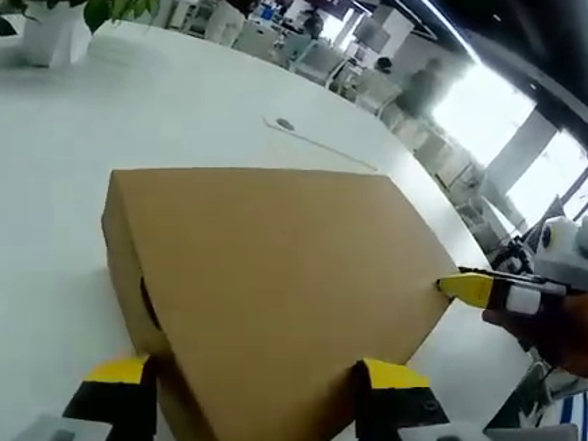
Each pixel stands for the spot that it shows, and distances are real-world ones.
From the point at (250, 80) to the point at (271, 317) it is 694 millimeters.
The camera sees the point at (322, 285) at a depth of 136 millimeters.
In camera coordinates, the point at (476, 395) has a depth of 296 millimeters.
